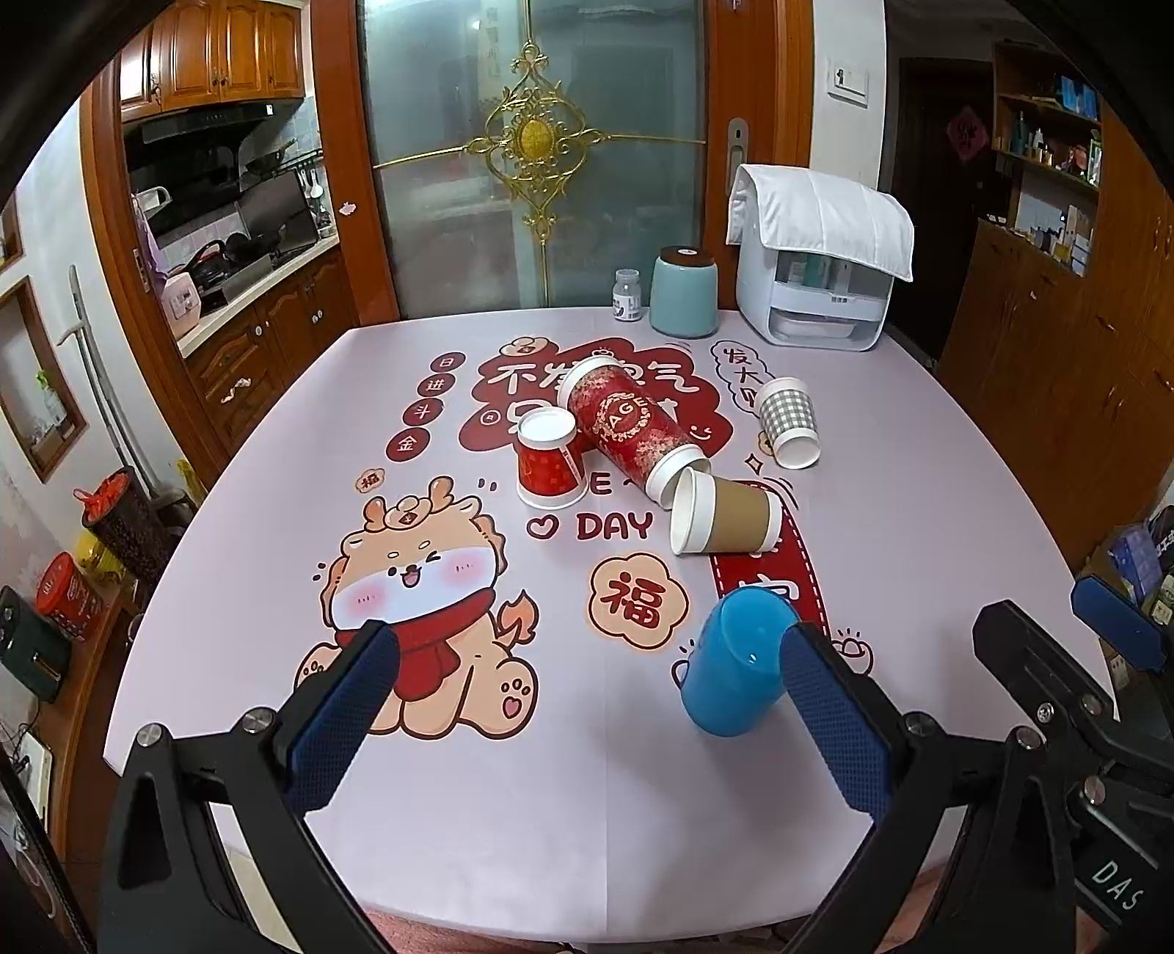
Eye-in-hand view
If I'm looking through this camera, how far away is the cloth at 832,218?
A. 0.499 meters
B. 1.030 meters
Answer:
A.
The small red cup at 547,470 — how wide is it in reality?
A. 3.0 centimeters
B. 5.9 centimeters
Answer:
B.
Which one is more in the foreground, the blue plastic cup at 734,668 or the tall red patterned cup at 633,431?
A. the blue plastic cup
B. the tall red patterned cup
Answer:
A.
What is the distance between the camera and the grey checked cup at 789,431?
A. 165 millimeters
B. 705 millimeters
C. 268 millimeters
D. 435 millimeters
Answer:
D.
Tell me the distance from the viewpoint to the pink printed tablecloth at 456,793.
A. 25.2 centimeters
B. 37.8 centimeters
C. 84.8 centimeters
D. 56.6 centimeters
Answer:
A.
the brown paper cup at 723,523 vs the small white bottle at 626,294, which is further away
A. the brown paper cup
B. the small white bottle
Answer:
B.
